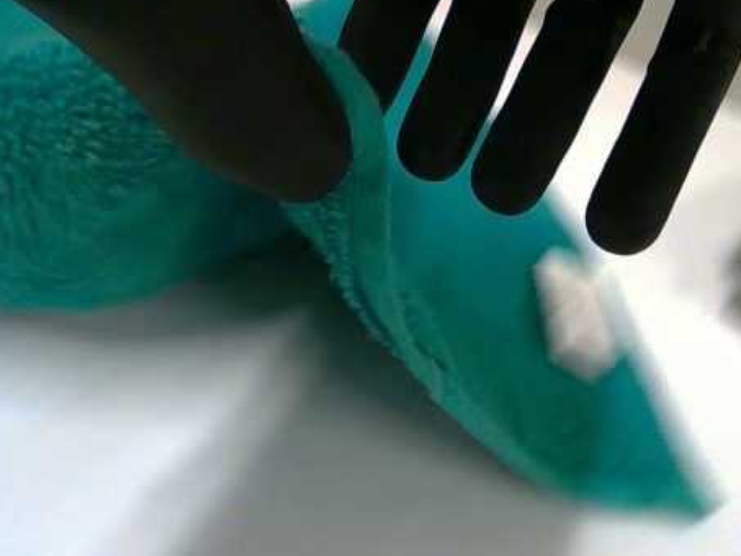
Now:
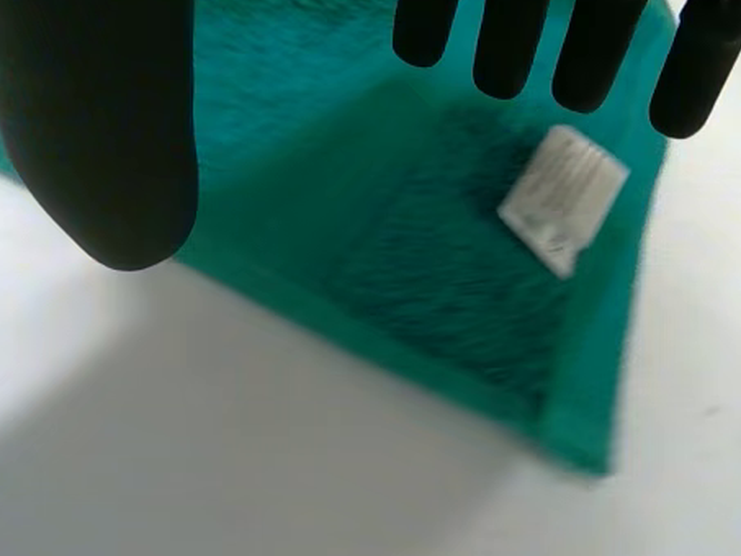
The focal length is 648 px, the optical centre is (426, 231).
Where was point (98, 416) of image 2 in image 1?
out of view
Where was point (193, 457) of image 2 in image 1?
out of view
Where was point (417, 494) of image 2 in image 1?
out of view
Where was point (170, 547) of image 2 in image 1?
out of view
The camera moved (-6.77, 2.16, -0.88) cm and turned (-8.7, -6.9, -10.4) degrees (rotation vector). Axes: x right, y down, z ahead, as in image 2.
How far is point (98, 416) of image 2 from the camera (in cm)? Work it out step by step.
In image 1: out of view, so can't triangulate
Estimated depth ≈ 10.5 cm
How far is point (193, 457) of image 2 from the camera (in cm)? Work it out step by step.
In image 1: out of view, so can't triangulate
Estimated depth ≈ 10.7 cm
